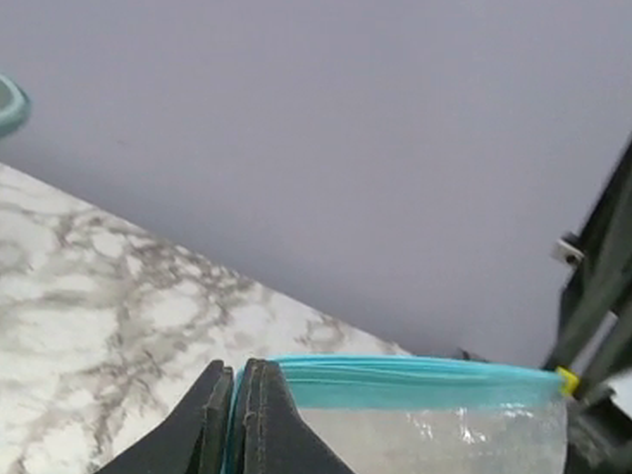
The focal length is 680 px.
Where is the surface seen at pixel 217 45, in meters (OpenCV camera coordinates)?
(-0.110, -0.212, 0.764)

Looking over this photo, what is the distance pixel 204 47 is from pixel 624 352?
0.60m

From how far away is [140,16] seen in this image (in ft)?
2.51

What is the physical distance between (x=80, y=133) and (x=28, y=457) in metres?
0.48

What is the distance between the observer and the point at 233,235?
834 millimetres

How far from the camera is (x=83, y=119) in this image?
81.3 cm

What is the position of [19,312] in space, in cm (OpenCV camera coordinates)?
(-25.7, 6.5, 56.5)

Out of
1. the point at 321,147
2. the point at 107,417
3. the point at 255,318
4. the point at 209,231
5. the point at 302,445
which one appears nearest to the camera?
the point at 302,445

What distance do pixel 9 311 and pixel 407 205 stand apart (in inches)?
17.65

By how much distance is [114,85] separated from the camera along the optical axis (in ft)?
2.61

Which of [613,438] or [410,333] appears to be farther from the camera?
[410,333]

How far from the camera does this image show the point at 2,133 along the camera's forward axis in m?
0.48

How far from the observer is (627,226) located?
11.25 inches

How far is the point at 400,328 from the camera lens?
849mm

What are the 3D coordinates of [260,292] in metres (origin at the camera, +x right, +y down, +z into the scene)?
(-0.065, 0.065, 0.790)

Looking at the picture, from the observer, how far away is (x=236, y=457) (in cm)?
9.0

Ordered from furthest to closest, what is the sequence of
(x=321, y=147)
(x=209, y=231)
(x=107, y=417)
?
(x=209, y=231)
(x=321, y=147)
(x=107, y=417)

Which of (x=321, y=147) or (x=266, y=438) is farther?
(x=321, y=147)

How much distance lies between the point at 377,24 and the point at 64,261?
16.09 inches

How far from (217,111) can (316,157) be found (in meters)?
0.12

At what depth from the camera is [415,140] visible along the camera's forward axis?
30.34 inches

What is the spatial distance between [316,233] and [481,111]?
0.23 metres

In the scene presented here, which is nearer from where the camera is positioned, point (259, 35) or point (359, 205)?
point (259, 35)
